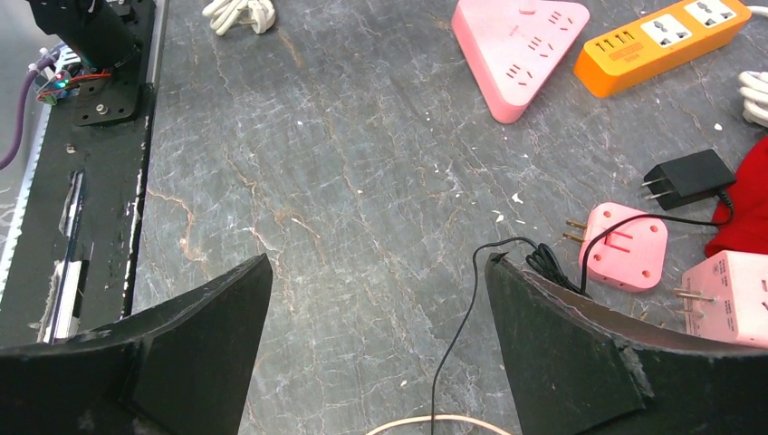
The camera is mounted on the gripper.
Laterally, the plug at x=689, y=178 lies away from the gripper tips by 25 centimetres right.
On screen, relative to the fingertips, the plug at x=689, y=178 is higher.
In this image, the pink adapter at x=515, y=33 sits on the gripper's right.
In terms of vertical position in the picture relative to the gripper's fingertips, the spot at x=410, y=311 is further down.
